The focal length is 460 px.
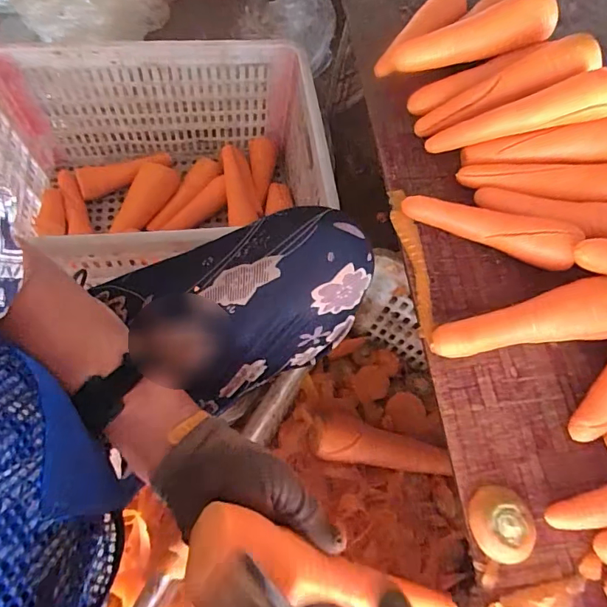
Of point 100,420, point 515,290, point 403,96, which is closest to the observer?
point 100,420

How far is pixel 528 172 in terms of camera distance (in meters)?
0.52

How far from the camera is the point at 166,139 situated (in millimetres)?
852

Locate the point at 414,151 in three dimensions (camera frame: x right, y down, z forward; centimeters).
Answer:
(13.5, -18.9, 54.7)

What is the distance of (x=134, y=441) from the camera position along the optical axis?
1.130ft

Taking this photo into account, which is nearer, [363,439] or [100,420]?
[100,420]

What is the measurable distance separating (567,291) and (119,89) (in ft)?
2.34

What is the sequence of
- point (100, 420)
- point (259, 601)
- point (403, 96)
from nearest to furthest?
point (259, 601), point (100, 420), point (403, 96)

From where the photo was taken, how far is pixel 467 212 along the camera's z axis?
498 millimetres

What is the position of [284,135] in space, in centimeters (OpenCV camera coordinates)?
(-3.9, -33.4, 85.9)

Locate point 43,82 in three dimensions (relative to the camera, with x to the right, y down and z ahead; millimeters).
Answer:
(-425, -360, 680)

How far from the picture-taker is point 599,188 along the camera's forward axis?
0.51 m

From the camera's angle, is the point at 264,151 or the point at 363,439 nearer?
the point at 363,439

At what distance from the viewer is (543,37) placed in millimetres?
554

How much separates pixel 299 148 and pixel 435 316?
0.38 m

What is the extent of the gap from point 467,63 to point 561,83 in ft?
0.38

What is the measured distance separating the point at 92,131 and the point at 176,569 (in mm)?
728

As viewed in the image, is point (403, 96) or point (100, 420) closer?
point (100, 420)

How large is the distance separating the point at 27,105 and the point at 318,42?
0.61m

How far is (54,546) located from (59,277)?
0.19 meters

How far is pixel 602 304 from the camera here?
1.464ft

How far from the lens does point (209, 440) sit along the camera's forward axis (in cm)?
34.7

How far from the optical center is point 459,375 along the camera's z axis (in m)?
0.47
